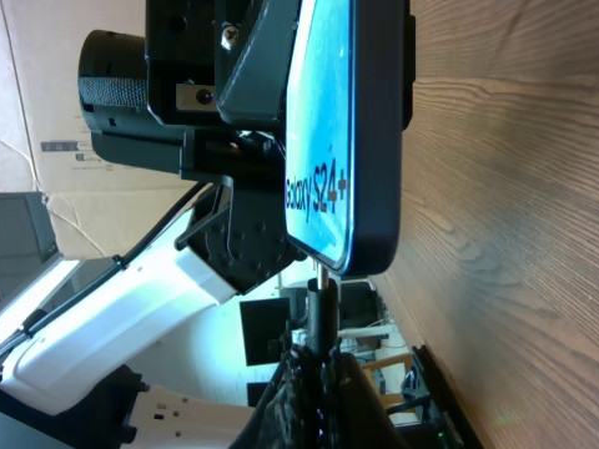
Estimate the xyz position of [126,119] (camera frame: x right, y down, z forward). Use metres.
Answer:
(-0.093, -0.057, 0.226)

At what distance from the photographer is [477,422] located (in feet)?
1.37

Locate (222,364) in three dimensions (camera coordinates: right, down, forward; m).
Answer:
(-0.603, 1.118, 3.289)

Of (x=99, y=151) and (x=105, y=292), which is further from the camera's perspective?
(x=105, y=292)

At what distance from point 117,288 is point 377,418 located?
265 millimetres

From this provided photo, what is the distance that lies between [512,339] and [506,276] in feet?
0.18

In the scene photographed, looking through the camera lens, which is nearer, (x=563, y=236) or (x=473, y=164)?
(x=563, y=236)

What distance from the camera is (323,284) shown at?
0.309 feet

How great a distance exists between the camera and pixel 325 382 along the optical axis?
0.08m

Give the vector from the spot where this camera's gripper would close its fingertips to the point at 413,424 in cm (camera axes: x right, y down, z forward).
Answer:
(12.5, 19.8, 36.4)

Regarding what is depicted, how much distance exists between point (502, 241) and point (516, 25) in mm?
177

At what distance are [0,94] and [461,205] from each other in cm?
82.6

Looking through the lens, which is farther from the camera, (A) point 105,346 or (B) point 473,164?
(B) point 473,164

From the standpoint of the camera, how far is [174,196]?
0.85 metres

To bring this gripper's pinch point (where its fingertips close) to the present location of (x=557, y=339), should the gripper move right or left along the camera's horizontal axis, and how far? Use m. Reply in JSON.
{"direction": "right", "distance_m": 0.181}

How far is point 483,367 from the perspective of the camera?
0.40 metres

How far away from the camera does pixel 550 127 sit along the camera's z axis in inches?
10.71

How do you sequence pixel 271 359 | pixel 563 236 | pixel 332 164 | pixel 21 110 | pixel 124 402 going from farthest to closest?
pixel 271 359 > pixel 21 110 > pixel 124 402 > pixel 563 236 > pixel 332 164

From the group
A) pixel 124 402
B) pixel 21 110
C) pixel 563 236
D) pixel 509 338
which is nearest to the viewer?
pixel 563 236

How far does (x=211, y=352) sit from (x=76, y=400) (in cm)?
310.8

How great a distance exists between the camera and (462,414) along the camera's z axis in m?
0.45

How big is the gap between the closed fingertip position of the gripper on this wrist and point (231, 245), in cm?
17.3

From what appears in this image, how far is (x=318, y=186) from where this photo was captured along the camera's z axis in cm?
7.7

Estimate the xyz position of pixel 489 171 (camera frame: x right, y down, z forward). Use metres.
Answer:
(0.175, -0.049, 0.358)

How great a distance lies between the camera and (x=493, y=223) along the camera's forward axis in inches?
14.05

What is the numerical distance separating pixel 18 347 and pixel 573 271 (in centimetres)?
40.9

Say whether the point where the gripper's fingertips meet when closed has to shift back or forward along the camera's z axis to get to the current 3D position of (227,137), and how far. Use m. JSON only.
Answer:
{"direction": "forward", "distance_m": 0.156}
